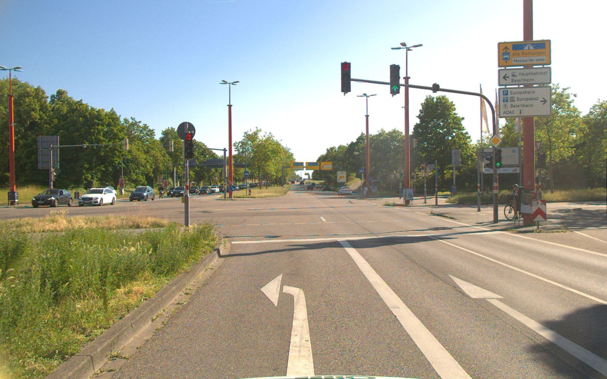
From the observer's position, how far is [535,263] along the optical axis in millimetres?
10409

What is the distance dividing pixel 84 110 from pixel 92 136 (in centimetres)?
471

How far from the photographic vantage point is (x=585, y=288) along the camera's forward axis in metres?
7.77

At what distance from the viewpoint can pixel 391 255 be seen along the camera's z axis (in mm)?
11518

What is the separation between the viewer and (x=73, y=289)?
5.64 metres

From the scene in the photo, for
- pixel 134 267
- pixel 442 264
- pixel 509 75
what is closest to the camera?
pixel 134 267

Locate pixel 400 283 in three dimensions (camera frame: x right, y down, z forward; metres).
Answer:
(1.46, 1.48, 8.12)

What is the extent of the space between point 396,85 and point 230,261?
12804 mm

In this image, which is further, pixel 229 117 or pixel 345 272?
pixel 229 117

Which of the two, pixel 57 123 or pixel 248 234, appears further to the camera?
pixel 57 123

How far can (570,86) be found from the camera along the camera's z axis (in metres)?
46.6

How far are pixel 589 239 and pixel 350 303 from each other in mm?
11656

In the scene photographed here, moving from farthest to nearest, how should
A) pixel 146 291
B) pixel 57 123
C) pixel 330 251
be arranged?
pixel 57 123 → pixel 330 251 → pixel 146 291

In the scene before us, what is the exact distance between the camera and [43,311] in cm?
416

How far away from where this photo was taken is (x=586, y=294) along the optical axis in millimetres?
7287

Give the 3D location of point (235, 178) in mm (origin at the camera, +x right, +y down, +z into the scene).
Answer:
(-7698, -794, 53617)

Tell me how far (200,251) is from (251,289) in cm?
205

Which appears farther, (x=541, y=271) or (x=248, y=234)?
(x=248, y=234)

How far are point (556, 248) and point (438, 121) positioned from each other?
217ft

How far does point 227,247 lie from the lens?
12.6 meters

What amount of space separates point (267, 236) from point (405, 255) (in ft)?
17.8

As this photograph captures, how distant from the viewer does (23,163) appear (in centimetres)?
6841

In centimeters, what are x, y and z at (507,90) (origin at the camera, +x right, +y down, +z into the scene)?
(788, -361, 2017)
